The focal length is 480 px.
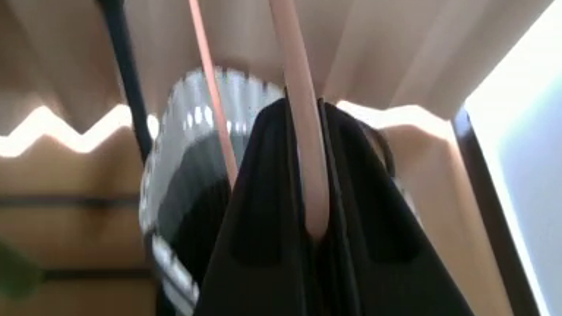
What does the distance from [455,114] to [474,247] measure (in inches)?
13.18

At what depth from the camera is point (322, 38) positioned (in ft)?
3.09

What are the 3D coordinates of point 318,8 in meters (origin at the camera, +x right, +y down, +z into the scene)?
(0.069, -0.277, 0.863)

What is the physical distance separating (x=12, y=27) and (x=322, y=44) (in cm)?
57.3

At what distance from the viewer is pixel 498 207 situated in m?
1.10

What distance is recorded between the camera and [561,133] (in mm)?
899

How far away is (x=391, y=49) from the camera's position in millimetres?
992

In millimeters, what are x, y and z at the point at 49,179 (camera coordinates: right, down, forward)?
(-499, 46, 1004)

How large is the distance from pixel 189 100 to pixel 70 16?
262 millimetres

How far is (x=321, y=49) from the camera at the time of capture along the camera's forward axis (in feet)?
3.19

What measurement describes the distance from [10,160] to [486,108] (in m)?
1.08

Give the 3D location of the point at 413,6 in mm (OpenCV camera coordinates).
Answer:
(248, -284, 876)

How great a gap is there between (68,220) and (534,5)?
1.01 metres

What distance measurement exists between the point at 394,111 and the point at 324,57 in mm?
318

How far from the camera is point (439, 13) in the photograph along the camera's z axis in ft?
2.96

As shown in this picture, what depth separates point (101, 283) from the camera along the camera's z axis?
0.94 m

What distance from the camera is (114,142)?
105.8 centimetres

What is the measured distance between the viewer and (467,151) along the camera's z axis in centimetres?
119.7
